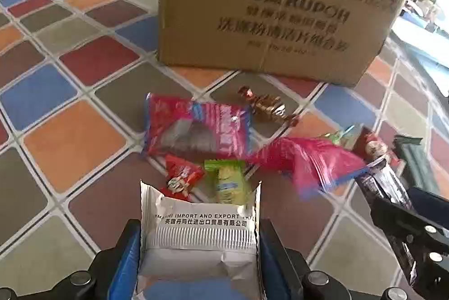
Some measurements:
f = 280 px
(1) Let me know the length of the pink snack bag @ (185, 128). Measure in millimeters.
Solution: That's around 78 mm.
